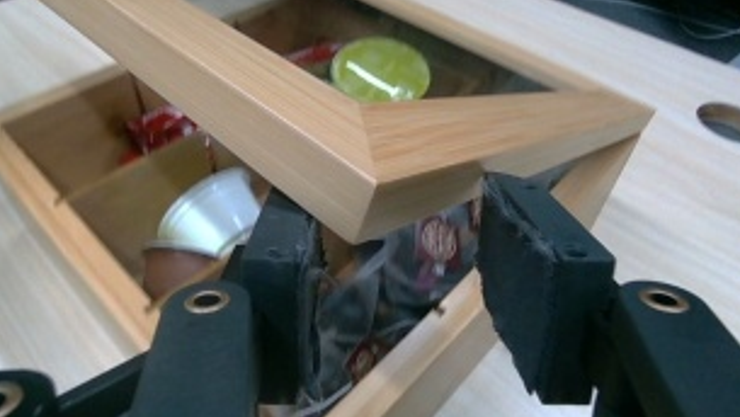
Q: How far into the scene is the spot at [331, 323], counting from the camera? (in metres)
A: From the lens, the spot at [331, 323] is about 0.223 m away.
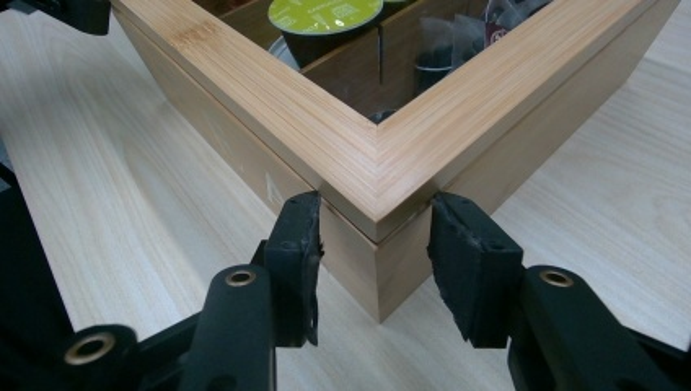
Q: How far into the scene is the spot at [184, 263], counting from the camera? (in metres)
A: From the lens, the spot at [184, 263] is about 0.185 m away.
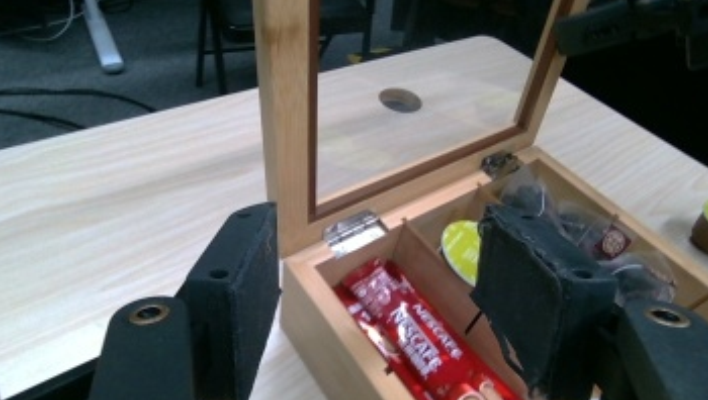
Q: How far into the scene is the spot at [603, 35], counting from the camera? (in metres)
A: From the lens, the spot at [603, 35] is about 0.267 m away.
